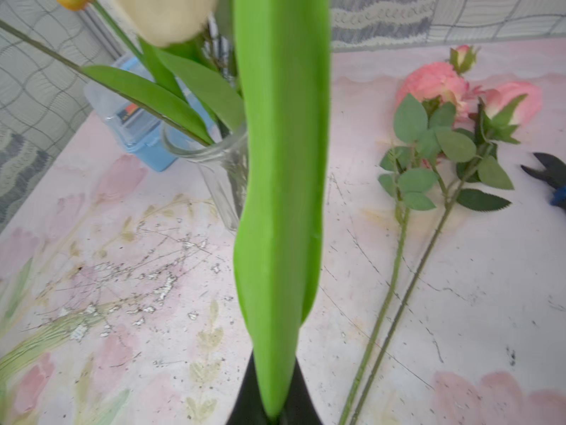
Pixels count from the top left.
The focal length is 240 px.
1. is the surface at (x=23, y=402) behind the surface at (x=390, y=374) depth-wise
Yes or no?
yes
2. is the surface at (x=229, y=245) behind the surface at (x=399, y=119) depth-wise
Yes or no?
yes
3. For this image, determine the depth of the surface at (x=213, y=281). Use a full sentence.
Measured from the camera, the surface at (x=213, y=281) is 326 mm away.
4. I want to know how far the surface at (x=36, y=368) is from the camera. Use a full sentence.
From the viewpoint of this photo, the surface at (x=36, y=368) is 325 mm away.
